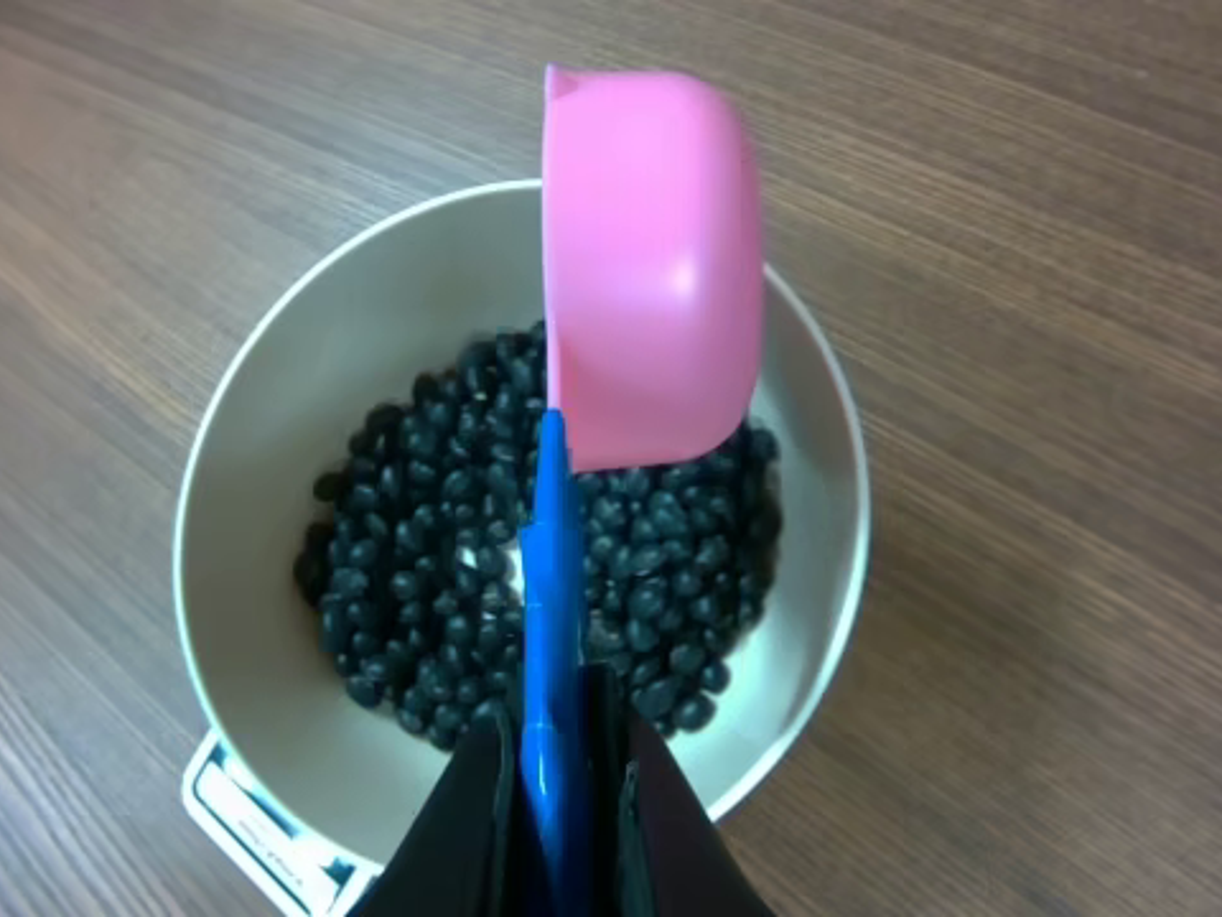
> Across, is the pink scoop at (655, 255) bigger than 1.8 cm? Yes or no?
yes
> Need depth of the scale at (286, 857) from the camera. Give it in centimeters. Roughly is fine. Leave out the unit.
27
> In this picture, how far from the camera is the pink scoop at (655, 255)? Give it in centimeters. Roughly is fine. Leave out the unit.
13
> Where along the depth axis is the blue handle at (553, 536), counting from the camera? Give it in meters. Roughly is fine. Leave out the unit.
0.10
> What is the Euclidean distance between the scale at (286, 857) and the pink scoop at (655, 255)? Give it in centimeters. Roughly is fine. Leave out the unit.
24
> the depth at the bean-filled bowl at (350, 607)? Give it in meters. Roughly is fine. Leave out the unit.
0.23
